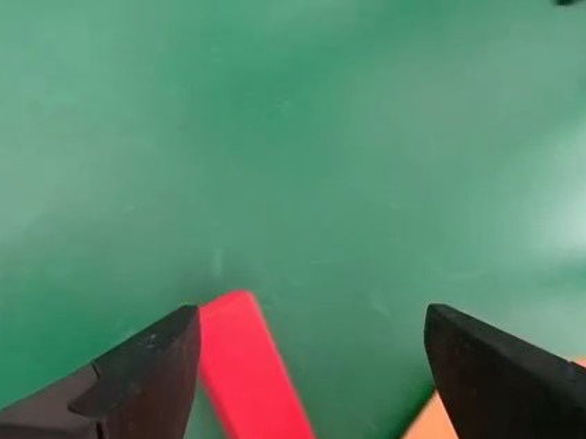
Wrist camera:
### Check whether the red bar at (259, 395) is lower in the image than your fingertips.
Yes.

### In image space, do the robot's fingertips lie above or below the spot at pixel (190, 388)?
The robot's fingertips appear above the spot at pixel (190, 388) in the shot.

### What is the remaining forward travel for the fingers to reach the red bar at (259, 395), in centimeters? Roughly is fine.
About 3 centimeters along the axis.

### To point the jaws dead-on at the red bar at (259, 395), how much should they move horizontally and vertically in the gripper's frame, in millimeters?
The gripper should go 14 millimeters to the left and 40 millimeters down.

